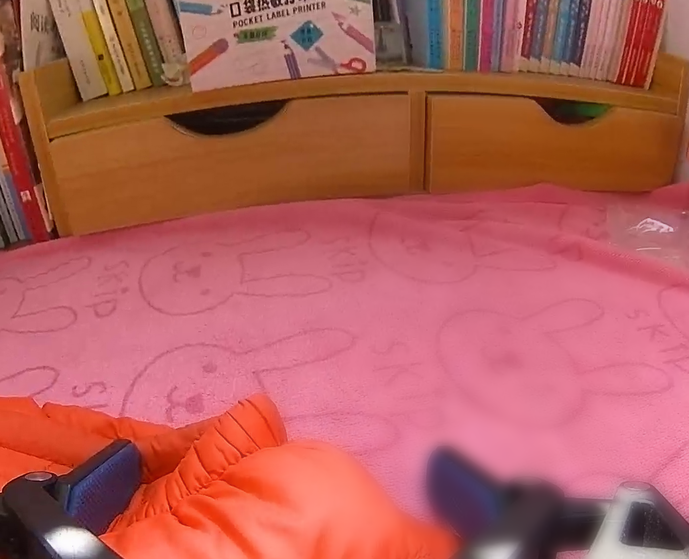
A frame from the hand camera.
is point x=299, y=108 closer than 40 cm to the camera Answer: yes
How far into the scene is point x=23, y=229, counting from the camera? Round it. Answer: 33 cm
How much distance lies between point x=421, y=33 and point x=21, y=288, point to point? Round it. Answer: 31 cm
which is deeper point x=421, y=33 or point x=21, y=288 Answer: point x=421, y=33
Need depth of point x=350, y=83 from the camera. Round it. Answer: 29 cm
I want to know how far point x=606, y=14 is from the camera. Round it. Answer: 33 cm
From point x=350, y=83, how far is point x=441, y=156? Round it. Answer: 8 cm
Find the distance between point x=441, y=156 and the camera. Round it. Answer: 32 cm
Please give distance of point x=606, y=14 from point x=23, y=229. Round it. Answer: 49 cm
